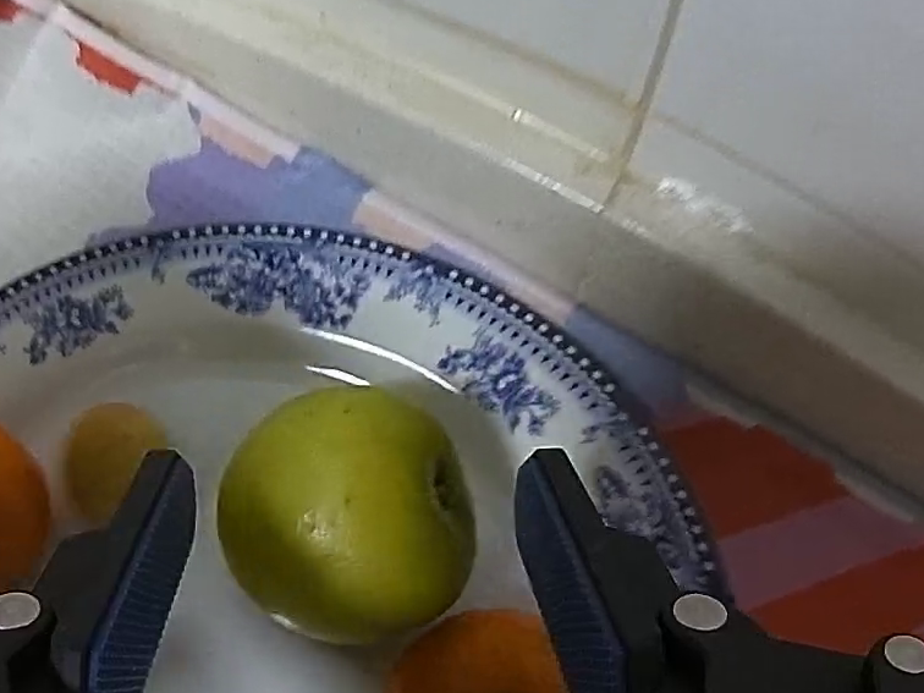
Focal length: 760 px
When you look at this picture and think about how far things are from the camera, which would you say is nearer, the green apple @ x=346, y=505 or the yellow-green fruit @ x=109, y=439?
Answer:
The green apple.
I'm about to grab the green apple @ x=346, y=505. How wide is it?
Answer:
4.6 centimetres.
